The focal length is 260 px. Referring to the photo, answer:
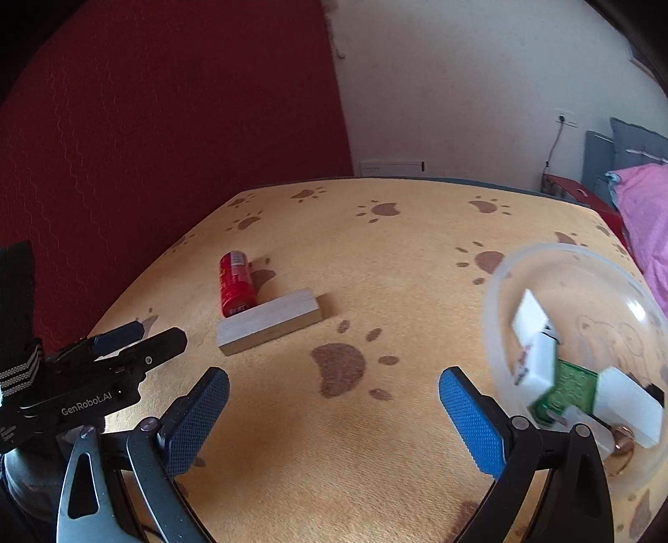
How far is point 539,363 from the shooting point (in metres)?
0.109

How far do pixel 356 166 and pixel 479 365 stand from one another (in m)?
1.618

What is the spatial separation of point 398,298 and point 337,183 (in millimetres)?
318

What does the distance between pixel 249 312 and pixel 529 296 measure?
21.5 centimetres

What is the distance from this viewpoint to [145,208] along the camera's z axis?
35.6 cm

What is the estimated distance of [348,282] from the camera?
237mm

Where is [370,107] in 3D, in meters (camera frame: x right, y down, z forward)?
(0.205, -1.104, 1.220)

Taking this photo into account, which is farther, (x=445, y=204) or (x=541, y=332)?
(x=445, y=204)

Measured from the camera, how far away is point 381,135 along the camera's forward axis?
1324 millimetres

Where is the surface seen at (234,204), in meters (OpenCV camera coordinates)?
(-0.214, -0.189, 0.490)

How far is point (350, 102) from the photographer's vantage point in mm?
1229

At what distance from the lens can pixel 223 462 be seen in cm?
13.1

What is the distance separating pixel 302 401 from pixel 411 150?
157.1 centimetres

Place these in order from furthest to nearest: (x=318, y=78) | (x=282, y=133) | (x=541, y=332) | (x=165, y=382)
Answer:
(x=318, y=78), (x=282, y=133), (x=165, y=382), (x=541, y=332)

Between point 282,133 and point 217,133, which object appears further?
point 282,133

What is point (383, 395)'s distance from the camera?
0.153 metres

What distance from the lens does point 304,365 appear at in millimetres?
180
